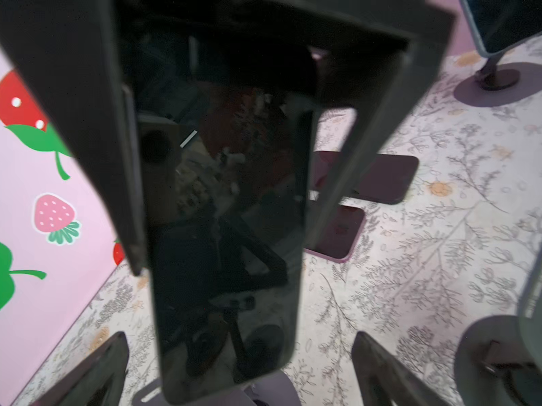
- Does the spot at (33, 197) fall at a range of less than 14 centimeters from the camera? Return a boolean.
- False
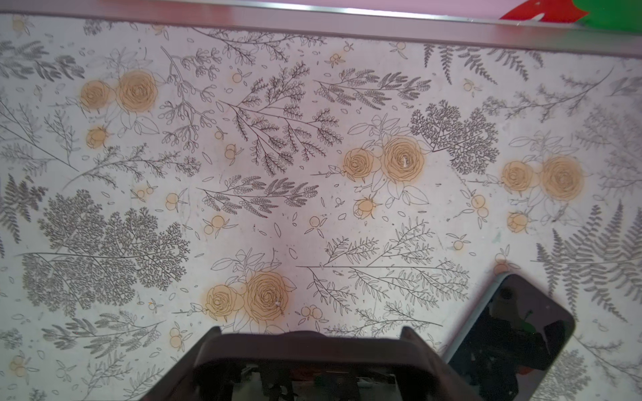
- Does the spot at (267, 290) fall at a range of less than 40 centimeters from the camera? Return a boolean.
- True
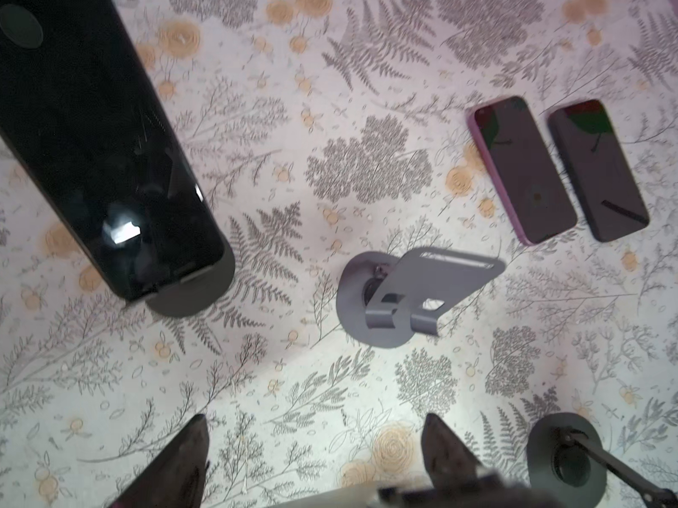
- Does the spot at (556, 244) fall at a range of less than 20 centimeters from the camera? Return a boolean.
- False
